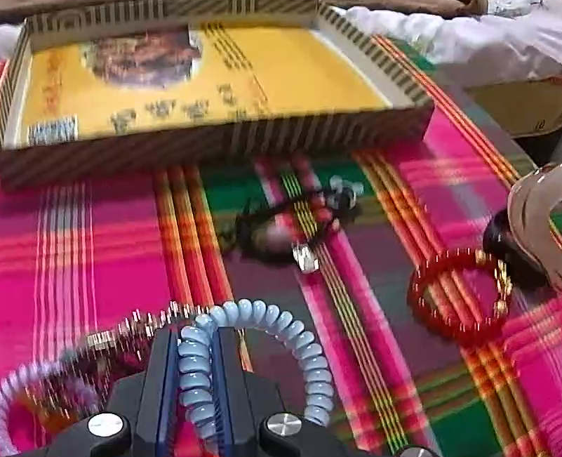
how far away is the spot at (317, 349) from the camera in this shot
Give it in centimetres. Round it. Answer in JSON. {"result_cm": 13}
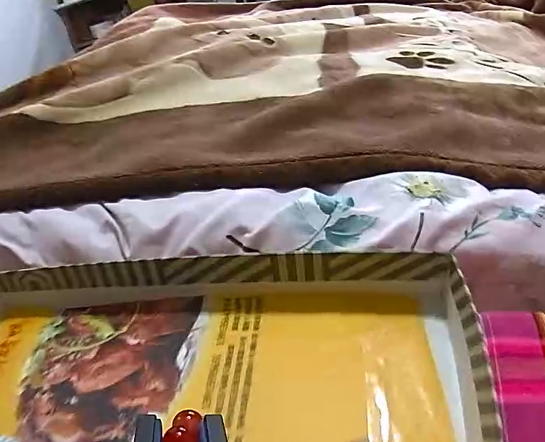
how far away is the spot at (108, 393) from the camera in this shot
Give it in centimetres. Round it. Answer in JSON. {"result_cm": 22}
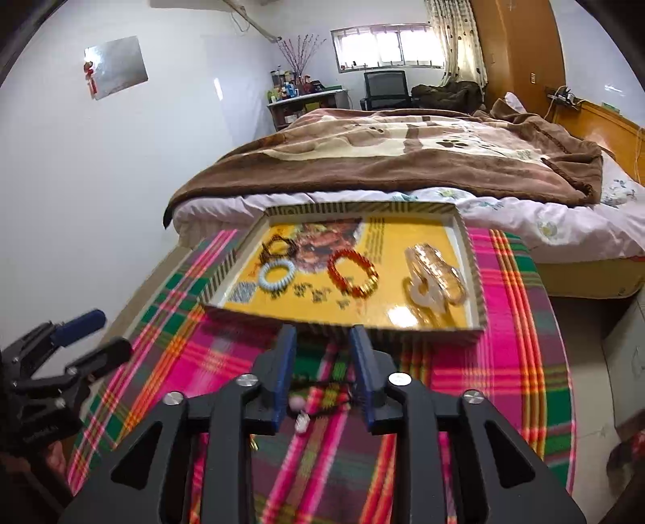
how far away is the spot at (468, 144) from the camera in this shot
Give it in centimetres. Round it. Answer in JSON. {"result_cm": 81}
